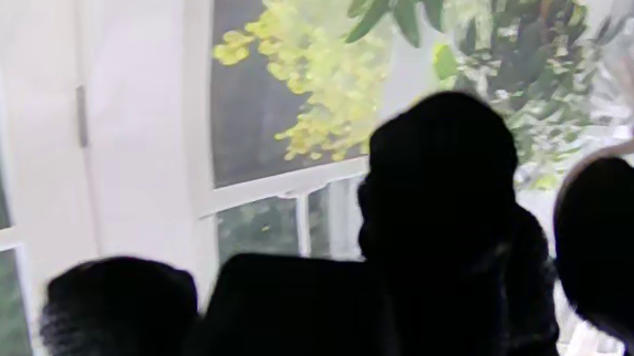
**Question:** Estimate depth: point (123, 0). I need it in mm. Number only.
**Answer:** 377

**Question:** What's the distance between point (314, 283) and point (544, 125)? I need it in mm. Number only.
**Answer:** 751

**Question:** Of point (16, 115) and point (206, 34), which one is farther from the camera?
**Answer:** point (206, 34)

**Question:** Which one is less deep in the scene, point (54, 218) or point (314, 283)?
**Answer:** point (314, 283)

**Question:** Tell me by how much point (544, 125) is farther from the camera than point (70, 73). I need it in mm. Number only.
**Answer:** 376

